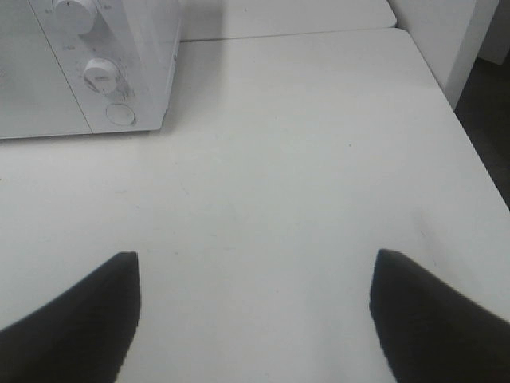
1. Which way should the end effector shift to line up with the white round button @ (76, 15), left or right?
left
2. After going 24 inches forward, am I still short of the white round button @ (76, 15)?
no
3. in my own camera frame should I move up or down so I'm pointing straight at the white round button @ (76, 15)
up
